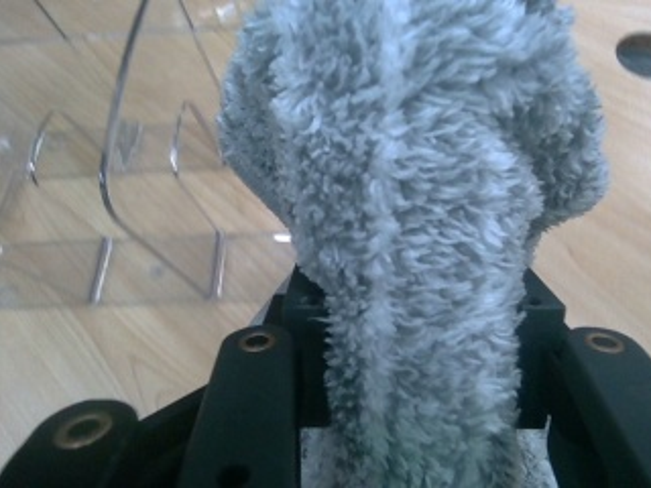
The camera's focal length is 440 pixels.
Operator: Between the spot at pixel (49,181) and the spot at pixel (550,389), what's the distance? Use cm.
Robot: around 37.1 cm
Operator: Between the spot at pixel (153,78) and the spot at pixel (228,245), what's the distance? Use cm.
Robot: around 17.4 cm
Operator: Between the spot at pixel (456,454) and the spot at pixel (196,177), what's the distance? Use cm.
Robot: around 29.2 cm
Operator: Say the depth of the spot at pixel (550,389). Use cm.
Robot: around 7.2 cm
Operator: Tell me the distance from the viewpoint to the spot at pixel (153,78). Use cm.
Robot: around 37.6 cm
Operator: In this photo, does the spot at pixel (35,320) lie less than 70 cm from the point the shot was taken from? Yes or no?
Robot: yes
